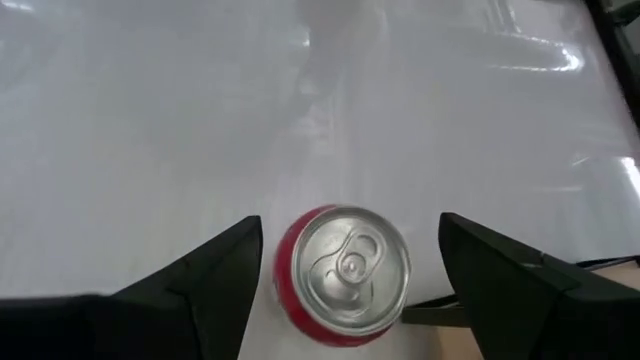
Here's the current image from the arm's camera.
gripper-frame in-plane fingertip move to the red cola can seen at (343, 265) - 1 millimeter to the right, then 28 millimeters down.
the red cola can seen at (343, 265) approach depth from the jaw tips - 22 millimeters.
